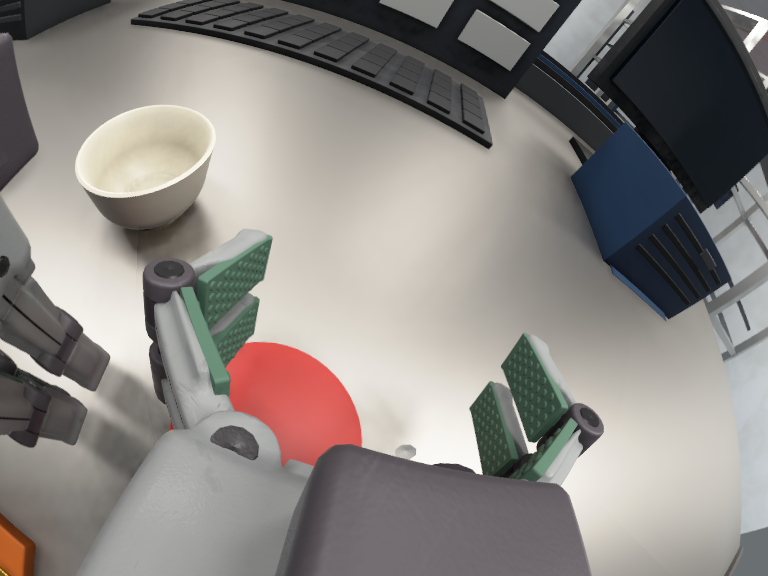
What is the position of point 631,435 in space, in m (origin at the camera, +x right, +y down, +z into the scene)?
(0.303, 0.180, 0.272)

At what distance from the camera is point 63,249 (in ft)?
0.443

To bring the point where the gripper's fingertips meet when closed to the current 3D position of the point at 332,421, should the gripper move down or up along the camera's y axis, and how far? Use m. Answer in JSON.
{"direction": "down", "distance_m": 0.053}

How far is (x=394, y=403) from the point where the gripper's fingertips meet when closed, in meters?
0.075

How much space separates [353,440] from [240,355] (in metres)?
0.077

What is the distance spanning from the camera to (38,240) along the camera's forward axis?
0.125 m

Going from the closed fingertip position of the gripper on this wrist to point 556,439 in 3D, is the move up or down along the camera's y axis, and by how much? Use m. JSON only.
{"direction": "down", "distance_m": 0.022}

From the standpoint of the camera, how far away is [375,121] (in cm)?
35.1

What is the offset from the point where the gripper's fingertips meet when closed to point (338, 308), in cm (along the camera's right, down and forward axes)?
(-3.0, -0.7, 7.2)

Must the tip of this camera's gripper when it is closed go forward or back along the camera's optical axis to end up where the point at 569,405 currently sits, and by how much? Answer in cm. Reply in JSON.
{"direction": "back", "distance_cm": 4.2}

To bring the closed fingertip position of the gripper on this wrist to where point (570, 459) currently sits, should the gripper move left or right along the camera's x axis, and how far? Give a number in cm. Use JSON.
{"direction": "right", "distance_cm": 5.5}

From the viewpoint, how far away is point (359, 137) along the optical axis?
12.52 inches

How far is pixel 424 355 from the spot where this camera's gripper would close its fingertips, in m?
0.090

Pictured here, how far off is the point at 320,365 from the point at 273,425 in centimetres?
4.4

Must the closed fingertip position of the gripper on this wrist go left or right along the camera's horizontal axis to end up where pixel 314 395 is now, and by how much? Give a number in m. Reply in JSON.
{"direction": "left", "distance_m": 0.038}

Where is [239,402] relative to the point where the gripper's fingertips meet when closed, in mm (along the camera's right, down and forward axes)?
(-75, 39, 10)

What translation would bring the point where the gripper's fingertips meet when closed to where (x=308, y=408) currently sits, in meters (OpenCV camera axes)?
(-0.040, 0.045, 0.024)

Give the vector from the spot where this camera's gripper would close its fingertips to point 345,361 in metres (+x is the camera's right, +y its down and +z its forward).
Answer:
(-0.024, 0.025, 0.055)

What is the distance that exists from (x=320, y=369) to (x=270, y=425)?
0.142 ft

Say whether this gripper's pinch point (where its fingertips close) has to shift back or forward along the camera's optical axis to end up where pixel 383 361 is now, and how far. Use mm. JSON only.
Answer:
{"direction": "forward", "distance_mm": 66}
